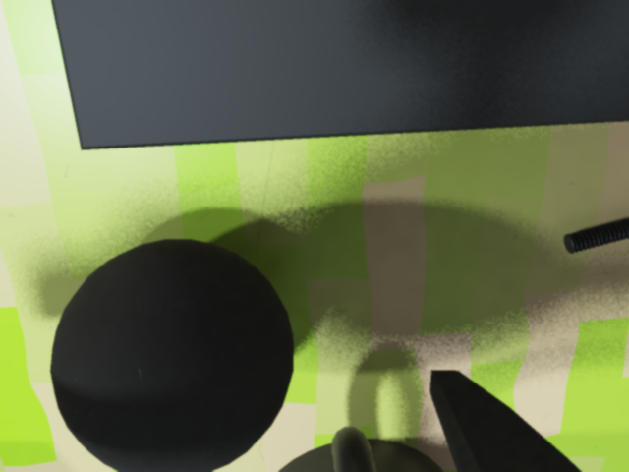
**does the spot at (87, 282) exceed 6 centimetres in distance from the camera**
Yep.

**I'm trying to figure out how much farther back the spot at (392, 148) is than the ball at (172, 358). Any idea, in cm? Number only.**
4.1

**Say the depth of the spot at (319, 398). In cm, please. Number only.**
17.8

